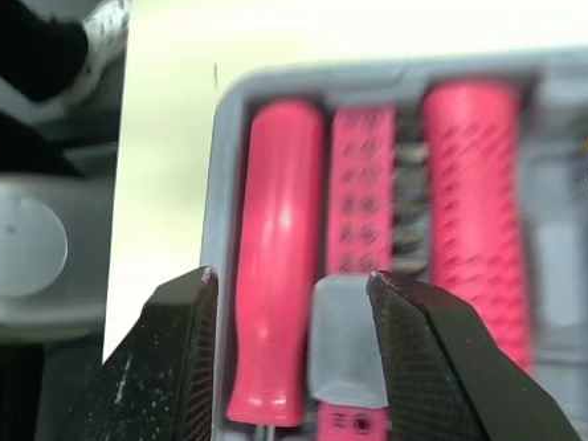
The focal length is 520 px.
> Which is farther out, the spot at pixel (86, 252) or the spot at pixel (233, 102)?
spot at pixel (86, 252)
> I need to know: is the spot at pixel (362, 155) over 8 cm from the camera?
Yes
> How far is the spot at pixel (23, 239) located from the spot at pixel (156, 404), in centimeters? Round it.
23
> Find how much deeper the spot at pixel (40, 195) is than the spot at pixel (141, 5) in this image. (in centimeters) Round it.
8
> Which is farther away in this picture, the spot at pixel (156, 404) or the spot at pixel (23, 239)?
spot at pixel (23, 239)
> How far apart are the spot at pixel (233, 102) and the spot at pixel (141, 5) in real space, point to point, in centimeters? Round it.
7
